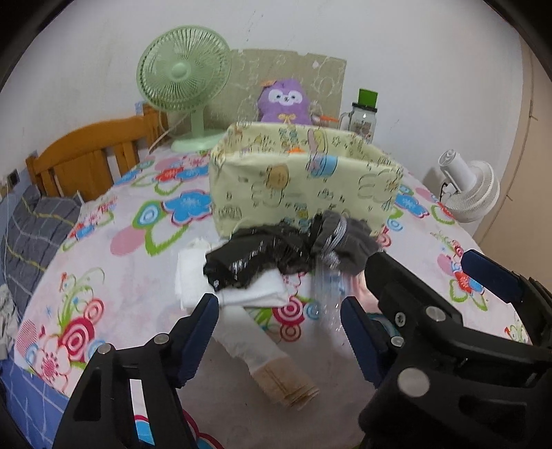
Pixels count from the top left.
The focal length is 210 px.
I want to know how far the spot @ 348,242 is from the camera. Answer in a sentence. Looking through the camera, the spot @ 348,242 is about 6.3 in away.
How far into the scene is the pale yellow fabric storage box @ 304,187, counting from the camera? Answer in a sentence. The distance between the camera and the pale yellow fabric storage box @ 304,187 comes out to 7.5 in.
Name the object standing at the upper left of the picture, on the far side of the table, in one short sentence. It is a desk fan.
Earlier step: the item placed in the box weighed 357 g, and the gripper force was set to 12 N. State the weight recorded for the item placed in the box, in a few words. 357 g
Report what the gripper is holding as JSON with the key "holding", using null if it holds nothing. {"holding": null}
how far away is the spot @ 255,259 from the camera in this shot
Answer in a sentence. The distance from the camera to the spot @ 255,259 is 6.0 in.
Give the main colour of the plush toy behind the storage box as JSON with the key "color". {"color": "purple"}
